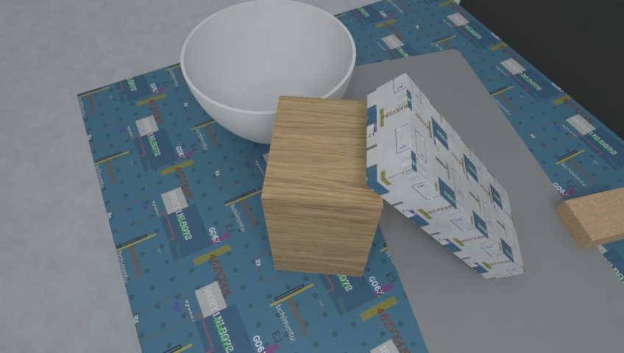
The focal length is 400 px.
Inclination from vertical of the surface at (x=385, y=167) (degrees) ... 48
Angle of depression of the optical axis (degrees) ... 56
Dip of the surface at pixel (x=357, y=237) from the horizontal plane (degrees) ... 90
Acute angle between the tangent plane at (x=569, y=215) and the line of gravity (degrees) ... 1
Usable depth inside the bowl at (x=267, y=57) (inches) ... 4.6
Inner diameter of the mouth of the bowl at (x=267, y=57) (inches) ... 9.0
